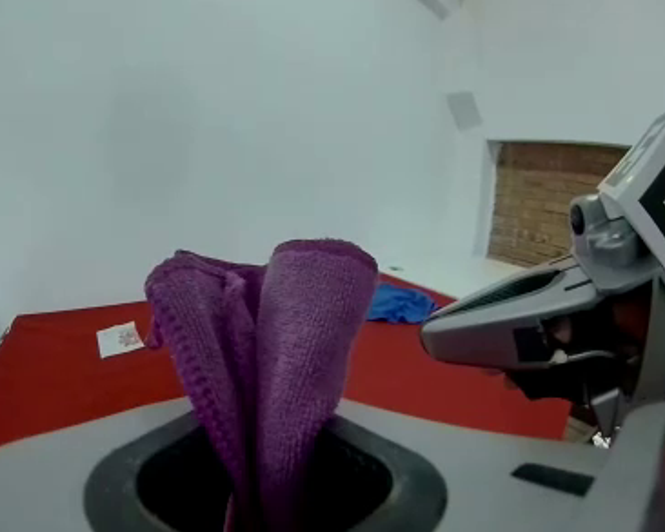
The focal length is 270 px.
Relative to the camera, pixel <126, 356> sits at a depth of 403 millimetres.
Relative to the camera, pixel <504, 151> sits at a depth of 1622 millimetres.
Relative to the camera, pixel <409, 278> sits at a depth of 1102 millimetres.
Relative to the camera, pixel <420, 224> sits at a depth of 1443 millimetres.
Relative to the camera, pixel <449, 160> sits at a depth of 1533 millimetres.
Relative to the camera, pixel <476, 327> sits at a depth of 132 millimetres.
